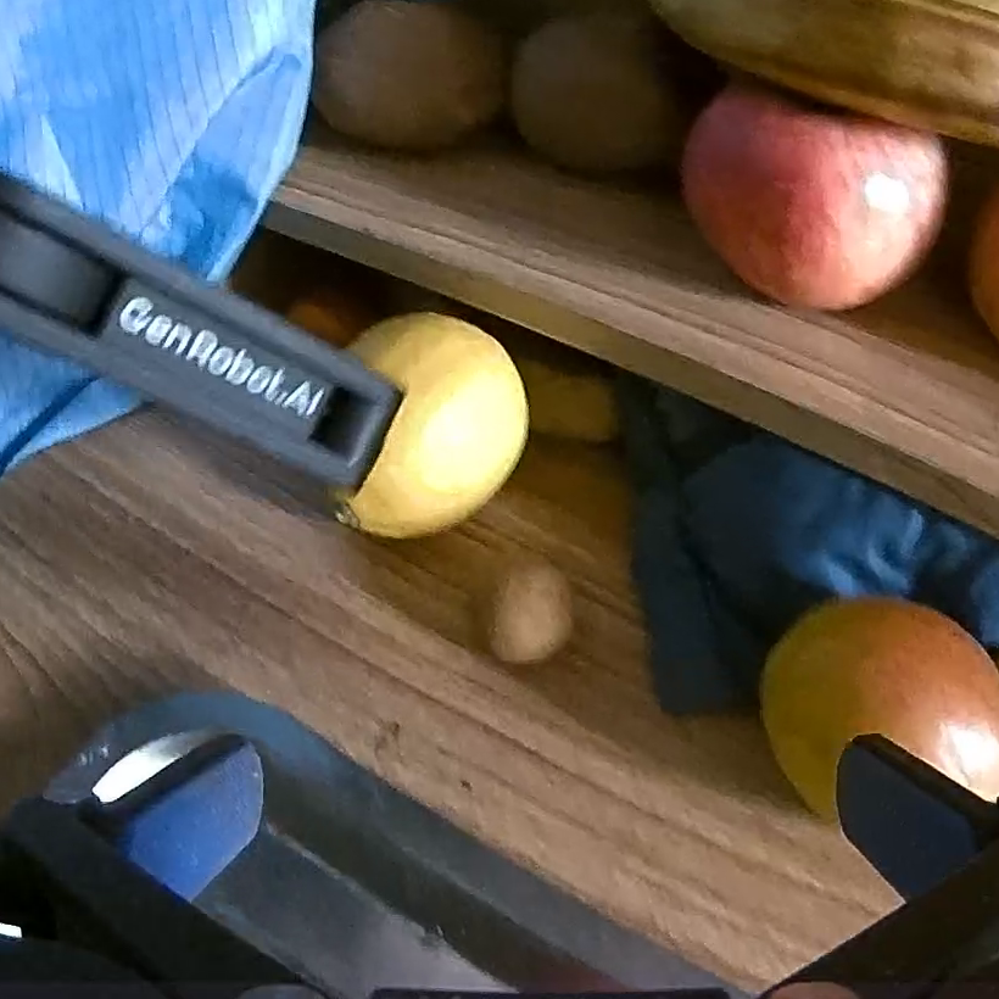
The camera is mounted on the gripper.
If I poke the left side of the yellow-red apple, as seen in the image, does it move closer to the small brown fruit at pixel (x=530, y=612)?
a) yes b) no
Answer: b)
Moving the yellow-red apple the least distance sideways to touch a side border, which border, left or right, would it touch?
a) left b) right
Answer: b)
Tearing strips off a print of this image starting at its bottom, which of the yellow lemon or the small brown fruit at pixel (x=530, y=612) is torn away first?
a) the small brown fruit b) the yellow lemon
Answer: a)
